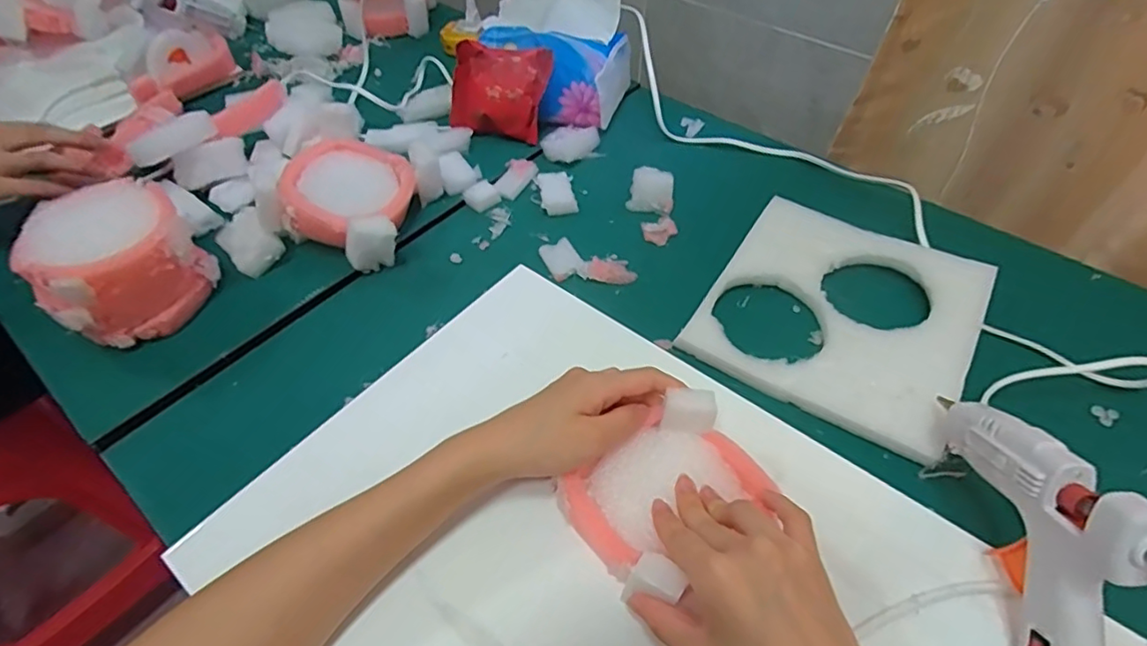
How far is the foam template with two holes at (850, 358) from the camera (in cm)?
43.9
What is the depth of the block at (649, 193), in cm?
53.2
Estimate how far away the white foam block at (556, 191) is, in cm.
54.3
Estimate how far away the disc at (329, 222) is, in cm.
50.9
